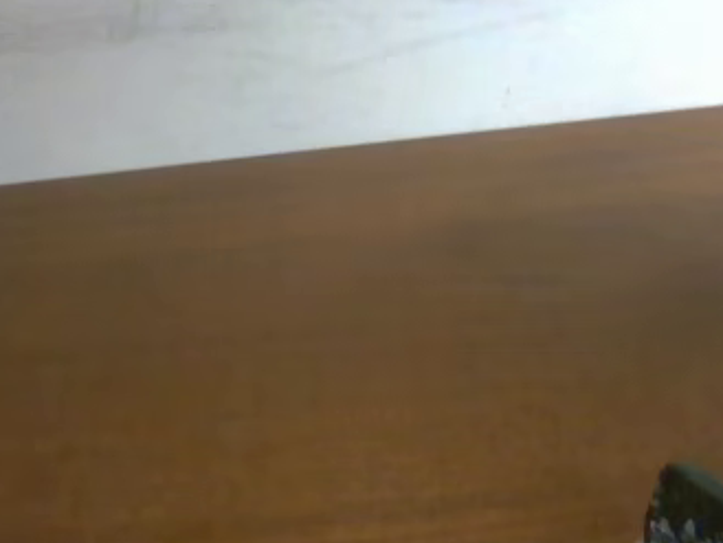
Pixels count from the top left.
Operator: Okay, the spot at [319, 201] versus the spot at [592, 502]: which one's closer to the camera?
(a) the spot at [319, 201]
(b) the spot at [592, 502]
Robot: b
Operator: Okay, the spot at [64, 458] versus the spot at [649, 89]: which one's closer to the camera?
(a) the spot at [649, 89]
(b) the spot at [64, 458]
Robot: b
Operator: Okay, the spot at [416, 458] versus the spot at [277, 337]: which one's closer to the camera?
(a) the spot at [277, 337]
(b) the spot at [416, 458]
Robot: b
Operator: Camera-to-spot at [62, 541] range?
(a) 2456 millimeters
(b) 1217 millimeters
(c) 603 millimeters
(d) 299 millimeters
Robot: d
